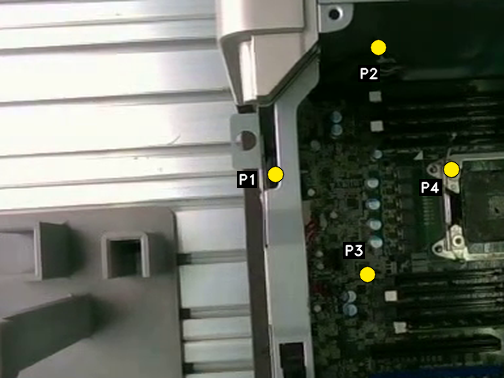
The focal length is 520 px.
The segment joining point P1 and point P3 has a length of 15.6 cm.
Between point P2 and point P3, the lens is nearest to point P2.
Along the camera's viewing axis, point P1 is 23.0 cm out.
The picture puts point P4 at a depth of 35.6 cm.
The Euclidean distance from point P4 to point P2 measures 11.4 cm.
